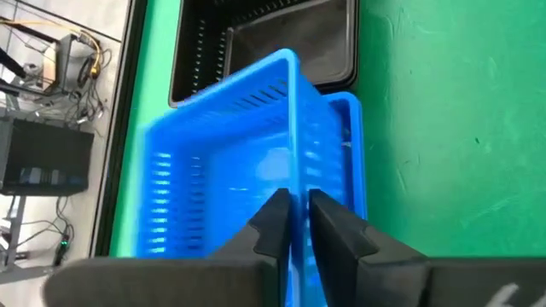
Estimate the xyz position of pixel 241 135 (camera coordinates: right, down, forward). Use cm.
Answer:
(-2.4, -1.5, 19.6)

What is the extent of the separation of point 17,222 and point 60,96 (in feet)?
3.69

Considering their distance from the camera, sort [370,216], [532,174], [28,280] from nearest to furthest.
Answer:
[532,174], [370,216], [28,280]

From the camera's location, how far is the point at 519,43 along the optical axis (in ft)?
0.54

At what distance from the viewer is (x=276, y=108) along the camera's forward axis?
162mm

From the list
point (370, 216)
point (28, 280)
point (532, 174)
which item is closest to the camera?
point (532, 174)

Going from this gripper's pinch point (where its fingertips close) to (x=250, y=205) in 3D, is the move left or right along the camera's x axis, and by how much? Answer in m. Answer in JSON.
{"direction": "left", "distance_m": 0.027}

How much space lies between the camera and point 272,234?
0.224ft

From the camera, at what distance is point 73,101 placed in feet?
8.14

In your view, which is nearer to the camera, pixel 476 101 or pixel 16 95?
pixel 476 101

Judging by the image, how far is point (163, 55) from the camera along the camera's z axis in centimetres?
35.8

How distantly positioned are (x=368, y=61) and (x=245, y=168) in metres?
0.12

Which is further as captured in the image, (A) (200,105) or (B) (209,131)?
(B) (209,131)

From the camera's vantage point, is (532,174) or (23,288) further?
(23,288)

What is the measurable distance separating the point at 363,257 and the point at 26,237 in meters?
3.44

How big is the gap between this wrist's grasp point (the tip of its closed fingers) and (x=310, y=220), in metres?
0.01

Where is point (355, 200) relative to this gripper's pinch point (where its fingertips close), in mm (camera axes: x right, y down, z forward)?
(33, 4, 37)

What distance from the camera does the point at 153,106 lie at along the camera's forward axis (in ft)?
1.16

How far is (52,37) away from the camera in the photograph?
8.231 ft

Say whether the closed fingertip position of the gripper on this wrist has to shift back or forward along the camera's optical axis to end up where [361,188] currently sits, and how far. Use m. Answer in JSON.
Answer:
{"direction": "forward", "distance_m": 0.038}

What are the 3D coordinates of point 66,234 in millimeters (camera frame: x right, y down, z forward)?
(-1729, 645, 2261)

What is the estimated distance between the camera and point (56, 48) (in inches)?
97.00

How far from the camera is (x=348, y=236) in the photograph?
0.222 ft

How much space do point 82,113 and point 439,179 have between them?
9.419ft

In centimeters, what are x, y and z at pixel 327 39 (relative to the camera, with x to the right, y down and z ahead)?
(4.3, -9.8, 23.0)

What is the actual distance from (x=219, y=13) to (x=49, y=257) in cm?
293.0

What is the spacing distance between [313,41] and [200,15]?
106 millimetres
